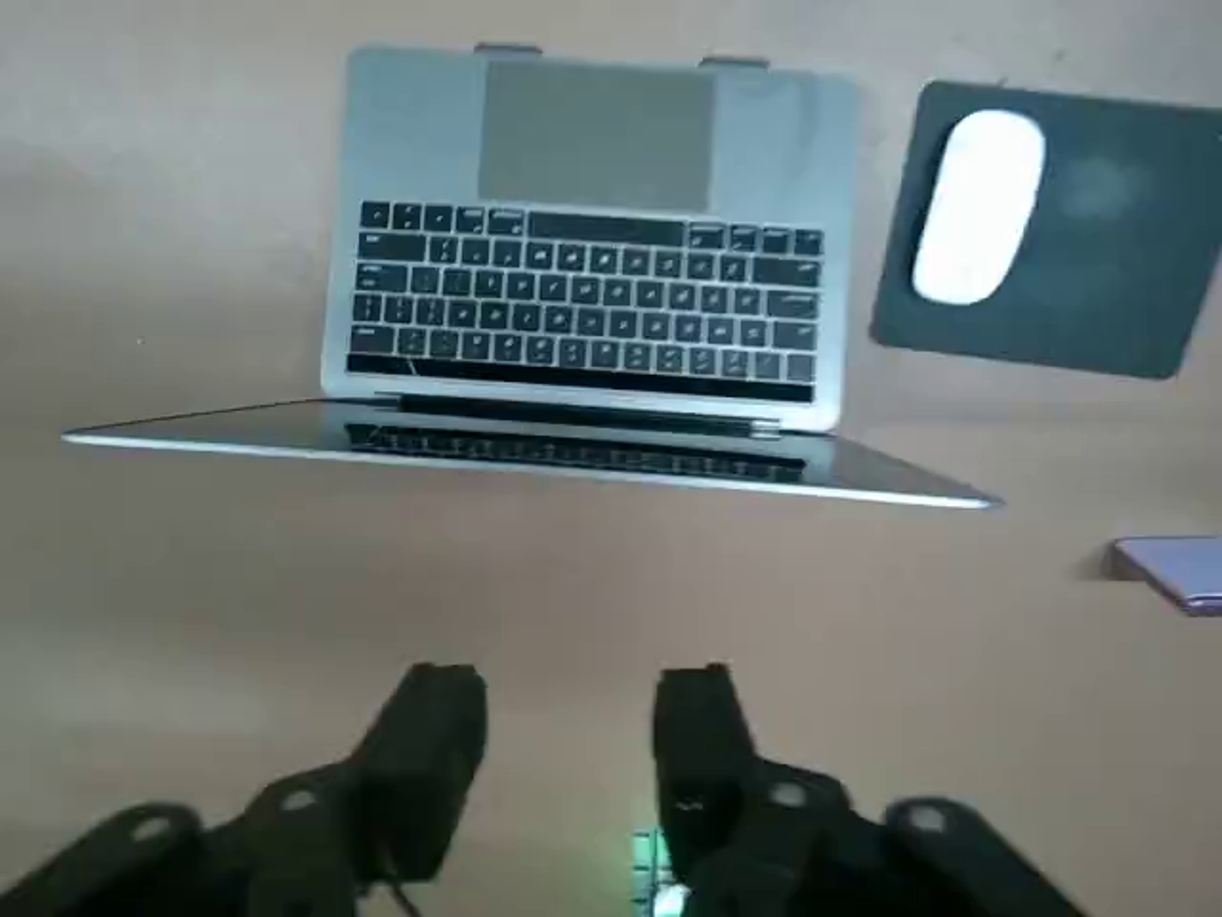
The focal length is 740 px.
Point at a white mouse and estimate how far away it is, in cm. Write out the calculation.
Pixel: (976, 178)
Opposite edges: (955, 305), (1006, 111)
Size in pixels = √((1006 - 955)² + (305 - 111)²) = 201 px
Actual size ≈ 11.9 cm
Depth = focal length × actual size / size in pixels = 740 × 11.9 / 201 = 43.8 cm
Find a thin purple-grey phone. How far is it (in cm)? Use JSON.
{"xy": [1177, 570], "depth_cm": 49.6}
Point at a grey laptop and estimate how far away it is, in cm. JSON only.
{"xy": [592, 268], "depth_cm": 44.4}
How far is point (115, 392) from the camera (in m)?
0.55
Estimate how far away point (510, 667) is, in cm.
60.2
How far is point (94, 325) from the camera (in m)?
0.53
